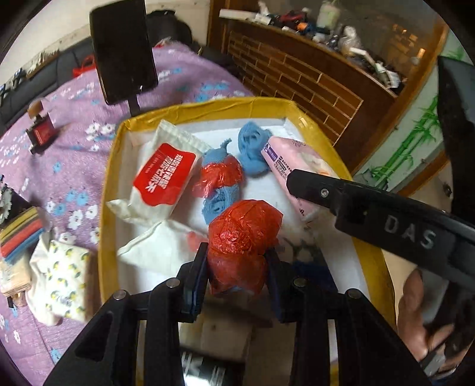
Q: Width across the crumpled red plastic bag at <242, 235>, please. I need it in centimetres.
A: 3.9 cm.
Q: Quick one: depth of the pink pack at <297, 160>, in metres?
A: 0.136 m.
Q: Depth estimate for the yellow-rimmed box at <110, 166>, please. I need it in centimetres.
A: 14.5 cm.
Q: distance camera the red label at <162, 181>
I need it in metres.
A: 0.143 m.
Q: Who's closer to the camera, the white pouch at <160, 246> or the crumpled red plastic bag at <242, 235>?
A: The crumpled red plastic bag.
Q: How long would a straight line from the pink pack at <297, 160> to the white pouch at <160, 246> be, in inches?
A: 4.8 in.
